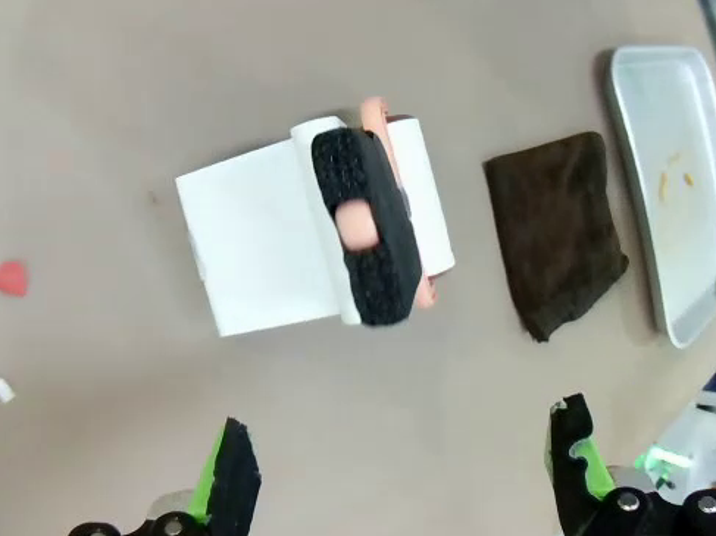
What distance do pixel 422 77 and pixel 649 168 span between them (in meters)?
0.344

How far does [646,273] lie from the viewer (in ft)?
1.847

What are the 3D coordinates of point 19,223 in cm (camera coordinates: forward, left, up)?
(26.6, 19.6, 2.4)

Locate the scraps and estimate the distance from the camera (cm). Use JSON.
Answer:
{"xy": [11, 278], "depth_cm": 26.3}

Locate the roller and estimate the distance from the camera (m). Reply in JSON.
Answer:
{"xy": [360, 222], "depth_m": 0.209}

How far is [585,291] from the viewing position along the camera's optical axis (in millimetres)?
483

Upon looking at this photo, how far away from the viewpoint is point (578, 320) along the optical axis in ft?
1.634

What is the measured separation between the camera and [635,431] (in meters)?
0.561

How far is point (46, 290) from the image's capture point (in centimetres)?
27.4

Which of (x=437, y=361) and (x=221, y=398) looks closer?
(x=221, y=398)

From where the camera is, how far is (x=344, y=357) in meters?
0.370

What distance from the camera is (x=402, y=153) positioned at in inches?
12.94

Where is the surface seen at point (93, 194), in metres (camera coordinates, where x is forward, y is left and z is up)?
(0.288, 0.157, 0.043)

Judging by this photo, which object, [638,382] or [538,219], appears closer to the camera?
[538,219]

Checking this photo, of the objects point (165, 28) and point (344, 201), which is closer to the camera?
point (344, 201)

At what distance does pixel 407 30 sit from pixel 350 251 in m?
0.268

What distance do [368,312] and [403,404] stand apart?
0.202 m

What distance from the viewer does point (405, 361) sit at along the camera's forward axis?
39.5 centimetres

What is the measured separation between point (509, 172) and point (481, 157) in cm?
2.9
